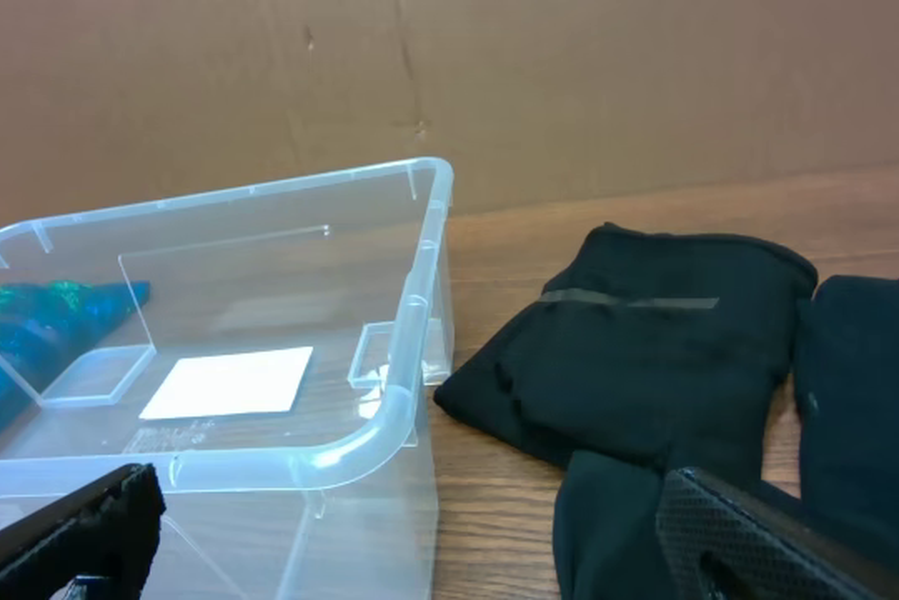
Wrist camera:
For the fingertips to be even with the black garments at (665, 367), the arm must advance 0.177 meters.
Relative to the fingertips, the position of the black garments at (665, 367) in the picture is higher.
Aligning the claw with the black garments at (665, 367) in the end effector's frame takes 0.136 meters right and 0.083 meters down.
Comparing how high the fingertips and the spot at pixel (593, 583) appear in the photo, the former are higher.
